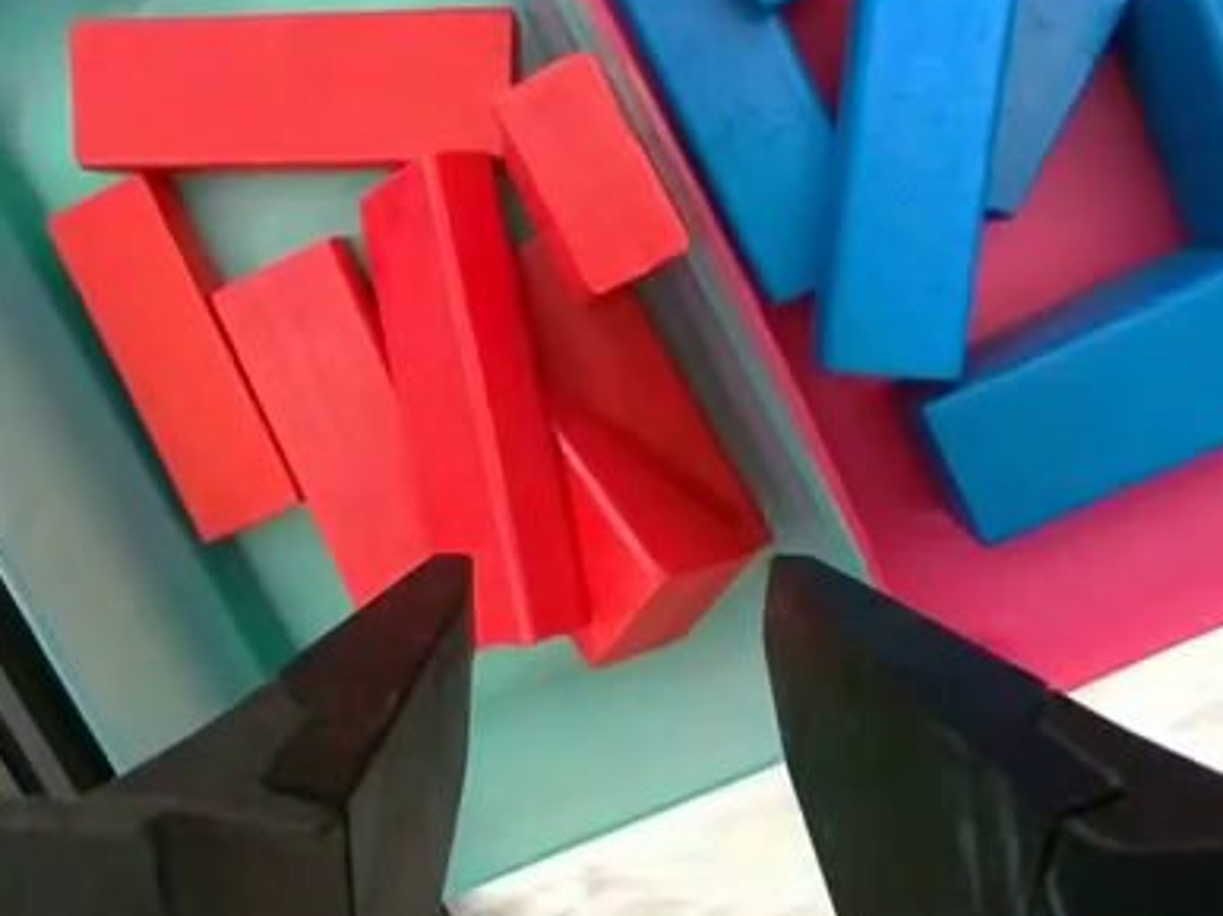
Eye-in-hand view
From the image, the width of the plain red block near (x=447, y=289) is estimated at 2.5 centimetres.
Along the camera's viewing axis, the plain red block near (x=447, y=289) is 17.9 centimetres out.
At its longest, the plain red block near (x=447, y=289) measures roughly 8.5 centimetres.
